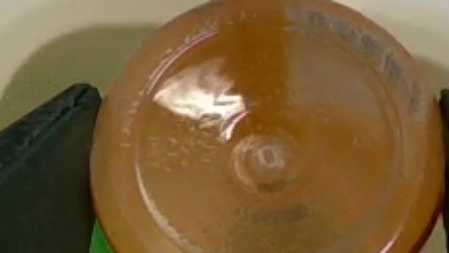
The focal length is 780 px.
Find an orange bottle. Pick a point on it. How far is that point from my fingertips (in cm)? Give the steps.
Where the fingertips would meet: at (270, 107), depth ≈ 14.9 cm
Orange bottle: at (267, 176), depth ≈ 12.2 cm
Ahead = object depth − fingertip depth = 12.2 − 14.9 = -2.7 cm
Right of the fingertips ≈ 0.0 cm
Down from the fingertips ≈ 0.8 cm
Total distance = √(ahead² + right² + down²) = √((-2.7)² + 0.0² + 0.8²) = 2.8 cm
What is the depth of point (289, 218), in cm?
11.9
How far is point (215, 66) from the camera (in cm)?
13.1
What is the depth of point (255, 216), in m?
0.119
